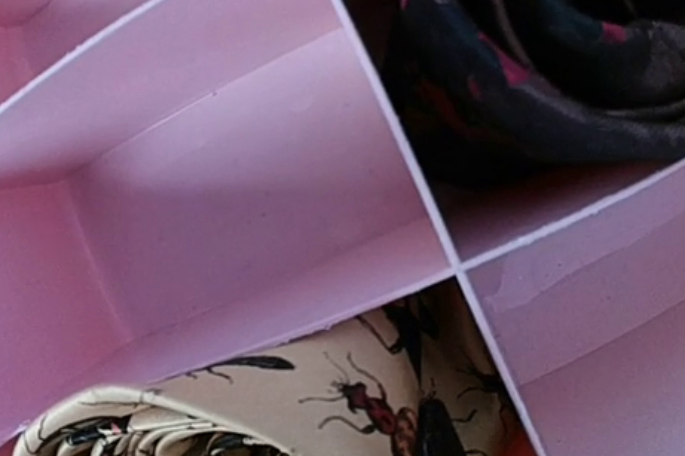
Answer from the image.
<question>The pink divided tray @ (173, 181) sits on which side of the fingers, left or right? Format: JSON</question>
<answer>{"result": "left"}</answer>
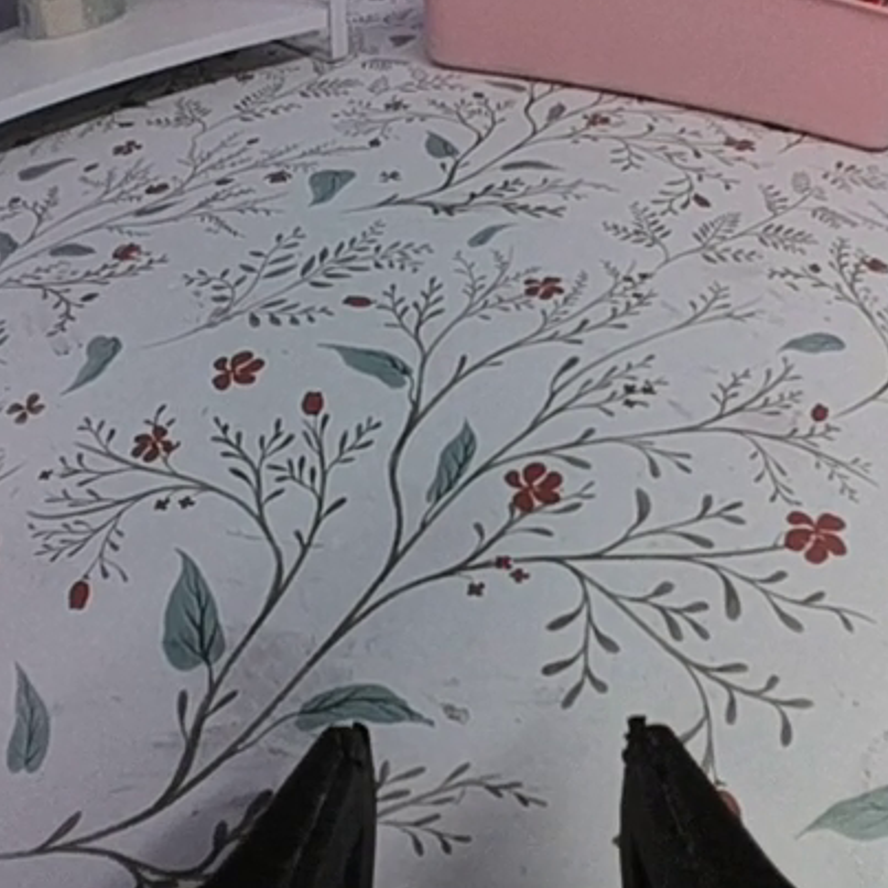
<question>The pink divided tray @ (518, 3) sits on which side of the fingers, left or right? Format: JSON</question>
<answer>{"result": "right"}</answer>
